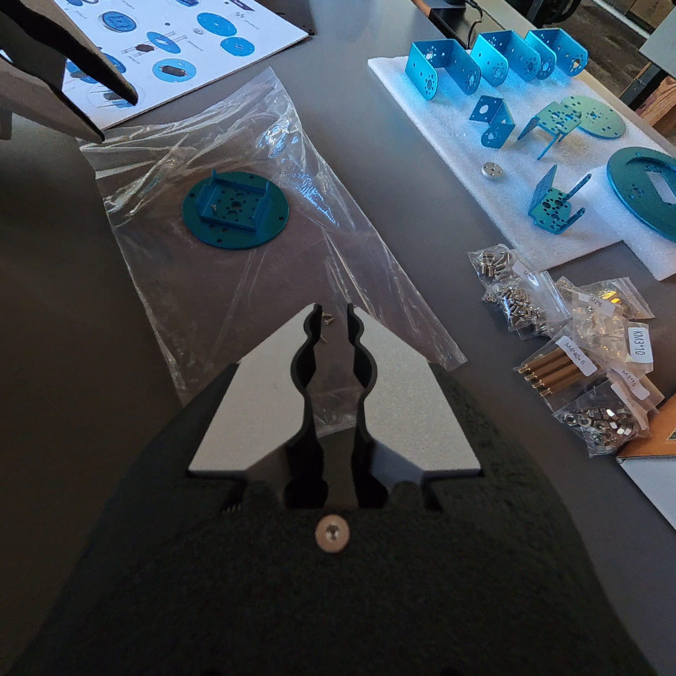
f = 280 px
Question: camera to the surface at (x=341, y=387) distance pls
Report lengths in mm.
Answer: approx. 180 mm

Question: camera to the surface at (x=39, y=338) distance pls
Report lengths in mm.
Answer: approx. 168 mm

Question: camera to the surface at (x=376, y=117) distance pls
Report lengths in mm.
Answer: approx. 295 mm

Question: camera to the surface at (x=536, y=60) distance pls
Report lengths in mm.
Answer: approx. 337 mm

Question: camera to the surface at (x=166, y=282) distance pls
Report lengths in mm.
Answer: approx. 192 mm

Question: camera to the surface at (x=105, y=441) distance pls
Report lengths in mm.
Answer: approx. 152 mm

